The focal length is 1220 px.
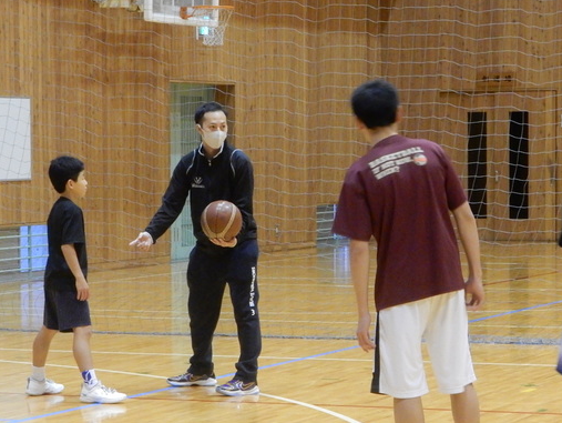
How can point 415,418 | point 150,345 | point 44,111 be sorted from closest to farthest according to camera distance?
point 415,418 → point 150,345 → point 44,111

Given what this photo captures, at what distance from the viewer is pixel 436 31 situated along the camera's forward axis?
19264 millimetres

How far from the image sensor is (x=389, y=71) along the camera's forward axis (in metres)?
19.7

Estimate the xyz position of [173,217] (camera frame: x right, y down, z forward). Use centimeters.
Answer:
(-64, 3, 729)

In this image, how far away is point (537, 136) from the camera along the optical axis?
741 inches

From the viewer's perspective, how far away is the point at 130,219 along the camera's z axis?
16234 mm

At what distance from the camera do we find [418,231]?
177 inches

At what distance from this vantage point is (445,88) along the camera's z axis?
1935 centimetres

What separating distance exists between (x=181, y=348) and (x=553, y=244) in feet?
34.7

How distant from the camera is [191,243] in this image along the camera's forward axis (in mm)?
17680

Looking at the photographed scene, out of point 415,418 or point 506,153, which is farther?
point 506,153

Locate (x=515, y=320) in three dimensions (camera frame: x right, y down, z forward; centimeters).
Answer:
(200, 93, 1037)

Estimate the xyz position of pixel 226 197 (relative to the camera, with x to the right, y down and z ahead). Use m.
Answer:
(-0.32, -0.08, 7.17)

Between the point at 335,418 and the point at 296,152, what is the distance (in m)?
12.2

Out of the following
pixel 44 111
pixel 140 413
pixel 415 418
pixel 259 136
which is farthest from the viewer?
pixel 259 136

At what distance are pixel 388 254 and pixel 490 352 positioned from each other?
173 inches

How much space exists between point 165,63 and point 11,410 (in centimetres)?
1025

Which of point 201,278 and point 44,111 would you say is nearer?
point 201,278

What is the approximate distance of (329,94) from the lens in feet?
62.4

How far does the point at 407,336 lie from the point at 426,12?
50.1ft

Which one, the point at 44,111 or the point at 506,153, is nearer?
the point at 44,111

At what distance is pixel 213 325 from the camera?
728cm

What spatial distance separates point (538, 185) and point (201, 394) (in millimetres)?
12463
